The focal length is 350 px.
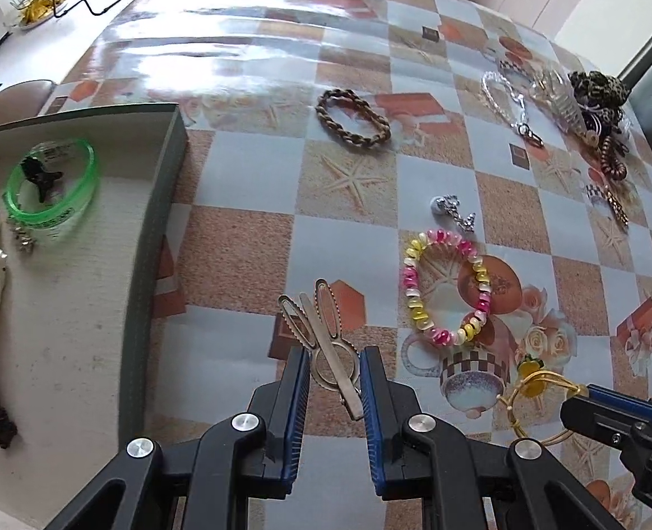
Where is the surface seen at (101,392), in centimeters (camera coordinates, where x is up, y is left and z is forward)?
(-7.1, 12.7, 15.6)

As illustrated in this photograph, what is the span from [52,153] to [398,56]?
31.9cm

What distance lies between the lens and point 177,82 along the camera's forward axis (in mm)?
246

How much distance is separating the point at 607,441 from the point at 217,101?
0.332 meters

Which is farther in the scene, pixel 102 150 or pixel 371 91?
pixel 371 91

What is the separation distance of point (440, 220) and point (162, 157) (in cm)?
18.4

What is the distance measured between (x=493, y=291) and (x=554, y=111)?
26.6cm

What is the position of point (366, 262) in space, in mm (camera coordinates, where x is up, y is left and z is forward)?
(2, -24, 209)

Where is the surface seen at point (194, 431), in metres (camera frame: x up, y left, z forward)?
(-0.089, 0.072, 0.162)

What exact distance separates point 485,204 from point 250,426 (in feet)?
0.753

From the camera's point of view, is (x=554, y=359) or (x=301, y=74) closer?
(x=554, y=359)

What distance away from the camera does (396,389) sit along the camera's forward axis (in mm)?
96

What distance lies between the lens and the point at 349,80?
0.878 feet

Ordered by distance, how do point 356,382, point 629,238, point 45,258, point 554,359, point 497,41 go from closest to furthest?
point 356,382 < point 45,258 < point 554,359 < point 629,238 < point 497,41

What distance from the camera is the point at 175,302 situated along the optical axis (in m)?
0.185

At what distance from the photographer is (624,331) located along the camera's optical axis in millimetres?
219

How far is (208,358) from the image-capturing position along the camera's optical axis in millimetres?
177

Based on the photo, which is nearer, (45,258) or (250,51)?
(45,258)

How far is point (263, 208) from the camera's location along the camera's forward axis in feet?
0.701

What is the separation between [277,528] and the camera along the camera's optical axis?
0.147 metres

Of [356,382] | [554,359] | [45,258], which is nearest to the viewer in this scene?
[356,382]

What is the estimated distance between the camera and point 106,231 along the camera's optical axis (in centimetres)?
18.9

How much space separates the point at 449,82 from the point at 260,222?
0.235 m
